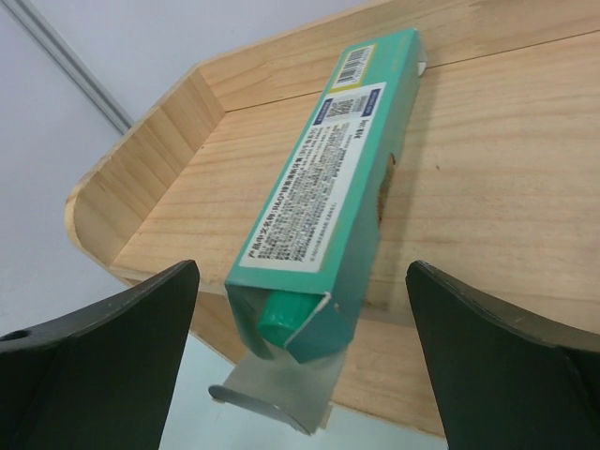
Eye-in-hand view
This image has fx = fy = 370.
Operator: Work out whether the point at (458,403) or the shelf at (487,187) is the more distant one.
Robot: shelf at (487,187)
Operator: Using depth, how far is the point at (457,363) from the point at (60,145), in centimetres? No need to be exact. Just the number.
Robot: 76
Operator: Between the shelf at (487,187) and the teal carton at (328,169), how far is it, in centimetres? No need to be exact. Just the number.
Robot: 8
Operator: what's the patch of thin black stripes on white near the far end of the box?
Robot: a barcode
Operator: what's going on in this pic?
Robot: A teal carton with an open end lies on a pale wooden shelf or tray, with two black gripper fingers in front of it.
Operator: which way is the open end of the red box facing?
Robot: The box is teal, not red, and its open end faces the camera.
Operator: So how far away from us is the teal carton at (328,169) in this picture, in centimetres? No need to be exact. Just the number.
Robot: 16
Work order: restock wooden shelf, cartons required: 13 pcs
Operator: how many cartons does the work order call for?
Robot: 13 pcs
